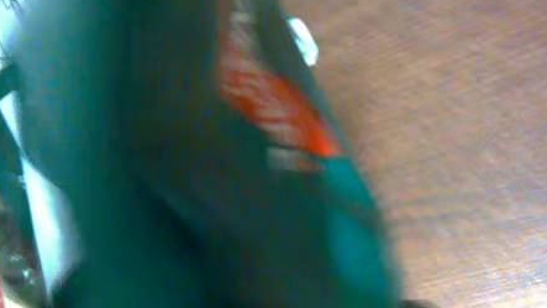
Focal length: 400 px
estimated depth of point (341,93): 6 in.
point (501,58) depth value: 6 in.
point (421,34) range from camera: 6 in.
camera range to point (520,53): 6 in.
